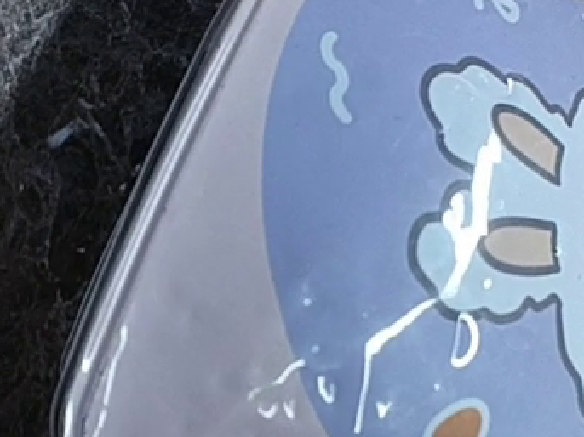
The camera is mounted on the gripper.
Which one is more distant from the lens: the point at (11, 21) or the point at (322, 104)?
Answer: the point at (11, 21)
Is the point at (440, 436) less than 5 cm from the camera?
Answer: no
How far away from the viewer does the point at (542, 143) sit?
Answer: approx. 11.3 cm
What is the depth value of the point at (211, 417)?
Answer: approx. 8.5 cm
